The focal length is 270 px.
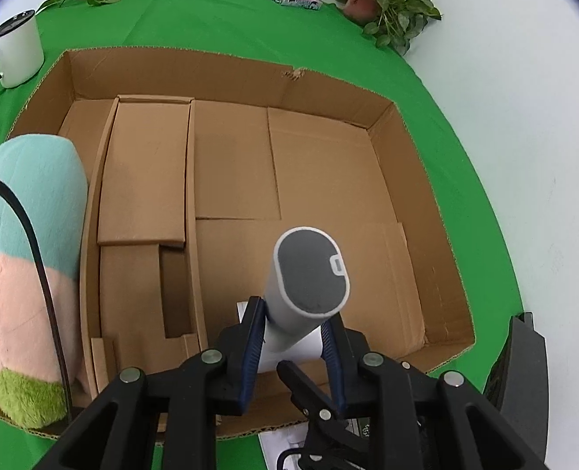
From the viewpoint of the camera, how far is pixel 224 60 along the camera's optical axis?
0.254 meters

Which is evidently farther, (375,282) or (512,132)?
(512,132)

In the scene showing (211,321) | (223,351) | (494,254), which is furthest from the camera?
(494,254)

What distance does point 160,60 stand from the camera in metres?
0.230

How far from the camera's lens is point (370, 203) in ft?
1.124

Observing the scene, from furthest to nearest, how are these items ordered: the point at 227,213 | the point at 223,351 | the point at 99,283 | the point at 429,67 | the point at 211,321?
the point at 429,67 → the point at 227,213 → the point at 211,321 → the point at 99,283 → the point at 223,351

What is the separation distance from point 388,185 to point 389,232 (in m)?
0.081

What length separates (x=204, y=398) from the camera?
0.202 feet

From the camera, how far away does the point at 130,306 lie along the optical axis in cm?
16.3

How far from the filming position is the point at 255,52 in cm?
40.9

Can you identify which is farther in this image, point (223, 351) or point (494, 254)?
point (494, 254)

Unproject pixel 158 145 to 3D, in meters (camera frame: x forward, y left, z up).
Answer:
(0.195, 0.108, 0.073)

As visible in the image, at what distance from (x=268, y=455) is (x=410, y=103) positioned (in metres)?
0.738

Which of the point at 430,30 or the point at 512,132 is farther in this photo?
the point at 430,30

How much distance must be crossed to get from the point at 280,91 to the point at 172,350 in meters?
0.314

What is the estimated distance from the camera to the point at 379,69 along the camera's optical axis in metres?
0.599

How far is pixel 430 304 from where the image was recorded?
300 mm

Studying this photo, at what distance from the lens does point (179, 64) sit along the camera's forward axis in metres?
0.244

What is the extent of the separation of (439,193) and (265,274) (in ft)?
1.259

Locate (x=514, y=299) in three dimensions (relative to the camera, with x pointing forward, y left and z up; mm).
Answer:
(453, -518, -150)

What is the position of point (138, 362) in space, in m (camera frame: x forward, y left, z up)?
(0.150, 0.104, -0.087)

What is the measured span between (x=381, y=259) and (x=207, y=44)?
447 millimetres

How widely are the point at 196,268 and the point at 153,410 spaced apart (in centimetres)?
12.0
